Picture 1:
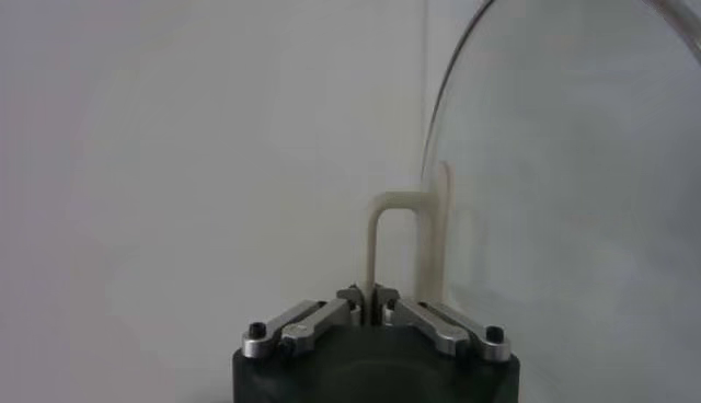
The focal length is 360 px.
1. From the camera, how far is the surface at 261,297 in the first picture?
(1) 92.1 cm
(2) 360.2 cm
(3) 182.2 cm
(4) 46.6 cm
(4) 46.6 cm
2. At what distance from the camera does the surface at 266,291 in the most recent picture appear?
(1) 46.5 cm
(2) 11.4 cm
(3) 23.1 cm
(1) 46.5 cm
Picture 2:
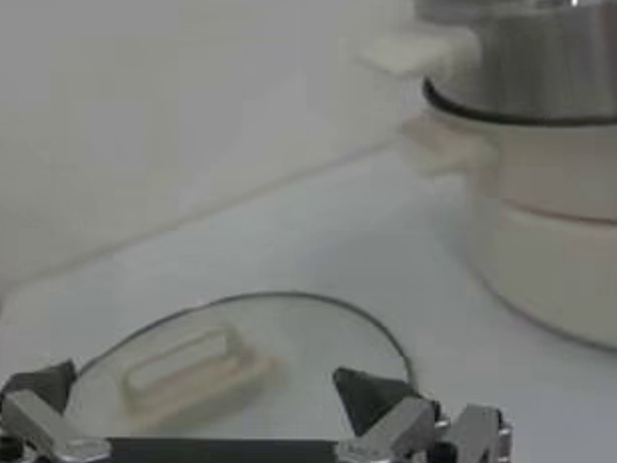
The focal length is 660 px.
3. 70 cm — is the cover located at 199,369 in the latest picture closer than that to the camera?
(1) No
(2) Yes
(2) Yes
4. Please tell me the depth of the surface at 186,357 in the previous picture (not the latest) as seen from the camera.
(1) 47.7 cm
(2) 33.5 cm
(1) 47.7 cm
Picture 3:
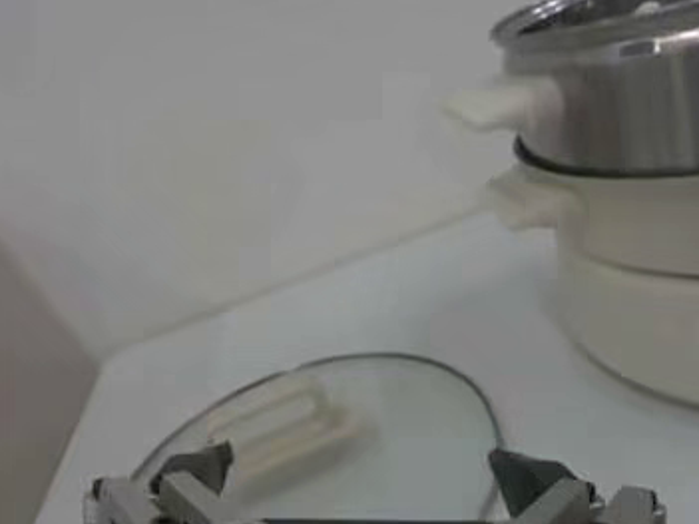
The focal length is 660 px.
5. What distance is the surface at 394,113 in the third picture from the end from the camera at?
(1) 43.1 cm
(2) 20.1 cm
(1) 43.1 cm
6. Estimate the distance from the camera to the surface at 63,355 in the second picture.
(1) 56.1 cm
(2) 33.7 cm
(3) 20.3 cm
(1) 56.1 cm
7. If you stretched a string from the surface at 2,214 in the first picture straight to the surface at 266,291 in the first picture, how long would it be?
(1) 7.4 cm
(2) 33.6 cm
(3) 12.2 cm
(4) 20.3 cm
(2) 33.6 cm
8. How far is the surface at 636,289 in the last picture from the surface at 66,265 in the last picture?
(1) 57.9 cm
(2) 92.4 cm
(1) 57.9 cm
